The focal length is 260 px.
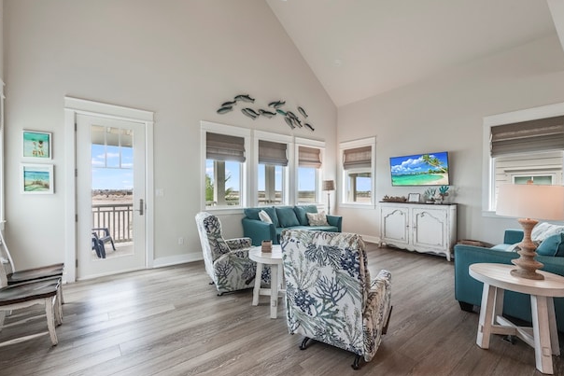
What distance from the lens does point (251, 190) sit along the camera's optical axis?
5454mm

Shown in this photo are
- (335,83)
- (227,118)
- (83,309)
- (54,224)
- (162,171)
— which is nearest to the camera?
(83,309)

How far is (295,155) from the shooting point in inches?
244

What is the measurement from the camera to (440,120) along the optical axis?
5224mm

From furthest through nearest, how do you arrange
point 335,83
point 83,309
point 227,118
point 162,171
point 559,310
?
1. point 335,83
2. point 227,118
3. point 162,171
4. point 83,309
5. point 559,310

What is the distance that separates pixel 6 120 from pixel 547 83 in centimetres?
752

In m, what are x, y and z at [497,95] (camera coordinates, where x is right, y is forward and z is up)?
(3.70, 4.57, 1.59)

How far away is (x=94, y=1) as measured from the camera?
146 inches

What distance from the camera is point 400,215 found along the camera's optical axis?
5359 millimetres

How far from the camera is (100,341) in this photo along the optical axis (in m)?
2.16

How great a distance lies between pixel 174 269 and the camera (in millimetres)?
4130

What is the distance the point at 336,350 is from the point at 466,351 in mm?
1016

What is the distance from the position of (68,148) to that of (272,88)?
12.6ft

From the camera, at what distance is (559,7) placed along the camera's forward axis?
8.97ft

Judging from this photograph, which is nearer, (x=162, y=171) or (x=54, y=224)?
(x=54, y=224)

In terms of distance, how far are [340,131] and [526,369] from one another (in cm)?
589

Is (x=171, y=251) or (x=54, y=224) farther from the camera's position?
(x=171, y=251)

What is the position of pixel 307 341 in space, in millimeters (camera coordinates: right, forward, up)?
(208, 2115, -1248)

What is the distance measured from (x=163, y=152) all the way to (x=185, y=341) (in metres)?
3.05

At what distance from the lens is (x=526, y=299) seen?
229 cm

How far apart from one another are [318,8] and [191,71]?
2798 millimetres

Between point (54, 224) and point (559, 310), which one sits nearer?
point (559, 310)

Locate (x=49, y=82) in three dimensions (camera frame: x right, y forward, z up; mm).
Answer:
(-3036, 3395, 1371)
